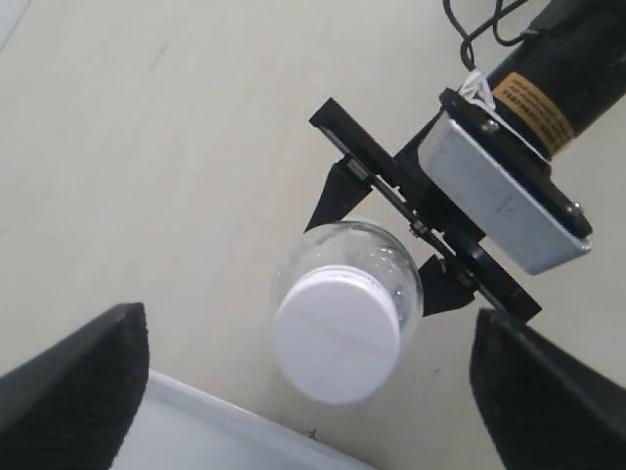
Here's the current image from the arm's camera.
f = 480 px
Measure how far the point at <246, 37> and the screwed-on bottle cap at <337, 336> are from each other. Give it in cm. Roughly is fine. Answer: 37 cm
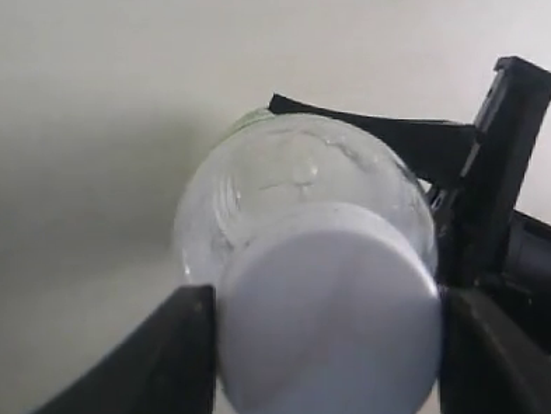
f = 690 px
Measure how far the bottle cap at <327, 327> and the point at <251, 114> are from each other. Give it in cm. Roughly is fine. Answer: 24 cm
